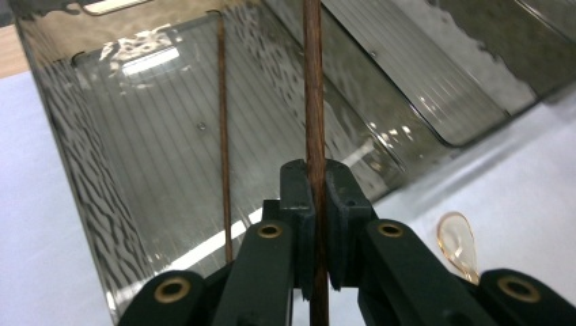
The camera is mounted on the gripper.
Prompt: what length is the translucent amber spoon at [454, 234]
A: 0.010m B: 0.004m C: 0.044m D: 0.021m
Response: C

